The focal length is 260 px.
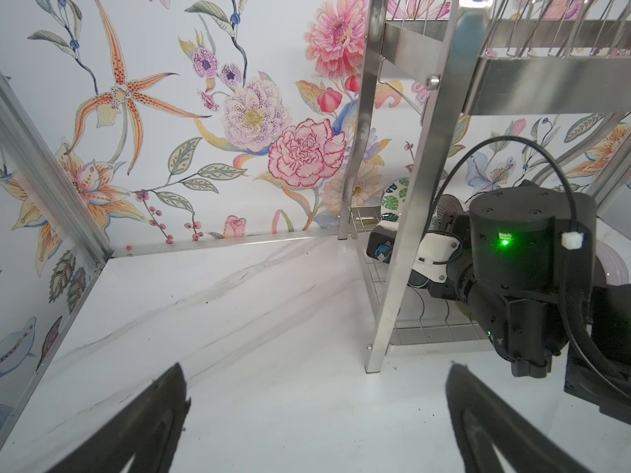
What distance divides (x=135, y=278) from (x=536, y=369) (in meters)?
0.586

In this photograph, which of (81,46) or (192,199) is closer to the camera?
(81,46)

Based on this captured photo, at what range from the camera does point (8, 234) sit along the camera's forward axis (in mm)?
398

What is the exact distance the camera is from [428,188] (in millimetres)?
198

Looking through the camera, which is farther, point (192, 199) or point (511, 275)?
point (192, 199)

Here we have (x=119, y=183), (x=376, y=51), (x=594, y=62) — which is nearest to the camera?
(x=594, y=62)

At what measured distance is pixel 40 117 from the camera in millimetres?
412

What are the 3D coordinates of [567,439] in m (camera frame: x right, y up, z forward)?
(0.308, -0.231, 0.327)

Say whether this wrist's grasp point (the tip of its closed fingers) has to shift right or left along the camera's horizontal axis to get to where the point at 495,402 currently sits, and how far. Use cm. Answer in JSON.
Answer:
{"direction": "right", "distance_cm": 5.0}

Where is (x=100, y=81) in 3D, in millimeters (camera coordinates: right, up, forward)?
(-324, 219, 397)

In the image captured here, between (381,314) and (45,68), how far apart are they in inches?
22.00

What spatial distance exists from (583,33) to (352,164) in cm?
34.9

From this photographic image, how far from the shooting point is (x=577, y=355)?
0.177 m

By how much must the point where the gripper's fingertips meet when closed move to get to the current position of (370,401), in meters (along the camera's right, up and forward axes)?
(0.073, -0.155, 0.261)

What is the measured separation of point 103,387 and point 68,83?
1.356 feet

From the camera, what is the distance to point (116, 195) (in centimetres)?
51.0

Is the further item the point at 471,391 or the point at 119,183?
the point at 119,183

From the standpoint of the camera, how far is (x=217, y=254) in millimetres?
543

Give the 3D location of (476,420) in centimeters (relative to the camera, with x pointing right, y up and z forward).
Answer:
(4.7, -5.1, 7.9)

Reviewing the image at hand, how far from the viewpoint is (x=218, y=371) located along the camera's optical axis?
1.249ft

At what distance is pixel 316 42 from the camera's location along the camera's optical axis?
416mm

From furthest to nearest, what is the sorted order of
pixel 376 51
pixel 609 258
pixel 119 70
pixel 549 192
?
pixel 119 70, pixel 609 258, pixel 376 51, pixel 549 192

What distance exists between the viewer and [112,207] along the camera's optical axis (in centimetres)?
52.3

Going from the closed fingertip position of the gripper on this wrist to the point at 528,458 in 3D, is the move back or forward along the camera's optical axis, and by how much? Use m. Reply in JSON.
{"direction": "back", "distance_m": 0.035}

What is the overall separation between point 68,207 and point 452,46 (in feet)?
2.047

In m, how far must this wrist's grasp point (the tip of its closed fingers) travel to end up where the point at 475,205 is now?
0.179

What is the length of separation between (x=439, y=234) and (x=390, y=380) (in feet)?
0.676
